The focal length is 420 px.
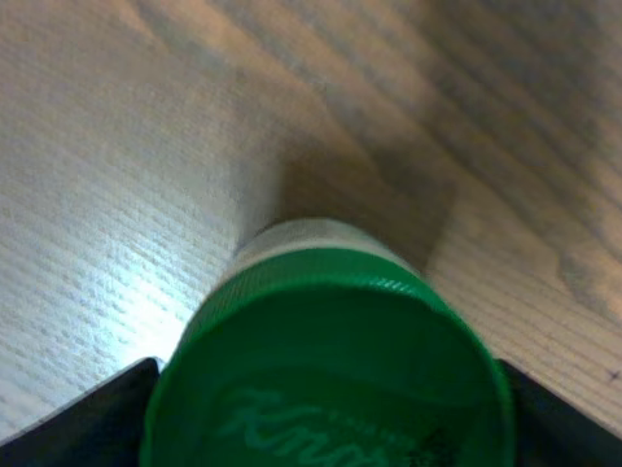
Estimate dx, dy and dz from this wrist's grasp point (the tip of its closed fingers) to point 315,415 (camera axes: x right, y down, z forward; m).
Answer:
(-0.003, -0.001, -0.020)

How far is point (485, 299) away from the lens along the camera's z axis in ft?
0.521

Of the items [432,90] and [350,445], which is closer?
[350,445]

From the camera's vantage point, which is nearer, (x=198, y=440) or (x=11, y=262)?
(x=198, y=440)

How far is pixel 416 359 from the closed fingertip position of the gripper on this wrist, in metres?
0.028

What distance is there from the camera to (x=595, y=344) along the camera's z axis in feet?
0.535

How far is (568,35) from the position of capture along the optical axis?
0.474 feet

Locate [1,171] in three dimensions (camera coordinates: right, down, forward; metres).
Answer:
(-0.104, -0.021, 0.146)

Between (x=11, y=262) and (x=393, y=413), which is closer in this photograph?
(x=393, y=413)

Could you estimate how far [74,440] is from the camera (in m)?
0.064

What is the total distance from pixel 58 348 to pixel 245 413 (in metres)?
0.114

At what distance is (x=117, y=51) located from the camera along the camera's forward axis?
142 millimetres

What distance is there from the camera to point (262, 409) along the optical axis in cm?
7.4

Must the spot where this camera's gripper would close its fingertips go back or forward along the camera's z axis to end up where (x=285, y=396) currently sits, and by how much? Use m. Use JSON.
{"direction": "back", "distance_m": 0.021}

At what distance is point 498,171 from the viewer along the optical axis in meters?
0.151

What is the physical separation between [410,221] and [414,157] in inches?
0.91

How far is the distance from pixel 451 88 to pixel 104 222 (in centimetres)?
13.0

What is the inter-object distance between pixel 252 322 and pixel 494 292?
0.118 m

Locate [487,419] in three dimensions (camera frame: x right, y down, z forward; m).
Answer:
(0.033, 0.035, 0.077)

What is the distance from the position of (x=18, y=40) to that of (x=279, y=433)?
0.148 m

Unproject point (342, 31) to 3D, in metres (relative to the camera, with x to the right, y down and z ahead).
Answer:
(0.011, -0.069, 0.143)

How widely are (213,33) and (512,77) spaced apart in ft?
0.346

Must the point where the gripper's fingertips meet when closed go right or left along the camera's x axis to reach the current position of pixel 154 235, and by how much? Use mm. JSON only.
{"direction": "left", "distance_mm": 58}

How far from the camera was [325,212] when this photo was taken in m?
0.152

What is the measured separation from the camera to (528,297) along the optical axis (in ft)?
0.522
